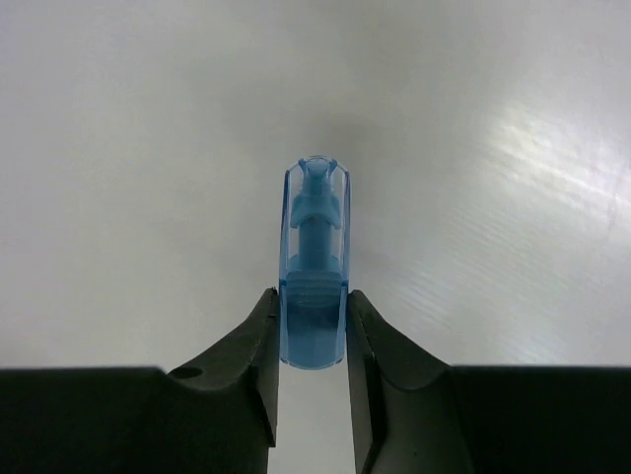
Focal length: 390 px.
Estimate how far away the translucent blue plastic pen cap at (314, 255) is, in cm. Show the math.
True span ≈ 7.4 cm
Opposite edges: (311, 368), (317, 156)
Span in pixels = √((317 − 311)² + (368 − 156)²) = 212 px
Depth = focal length × true span ÷ span in pixels = 390 × 7.4 ÷ 212 = 13.6 cm
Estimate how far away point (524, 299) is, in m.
0.196
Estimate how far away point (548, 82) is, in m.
0.162
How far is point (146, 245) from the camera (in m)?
0.261
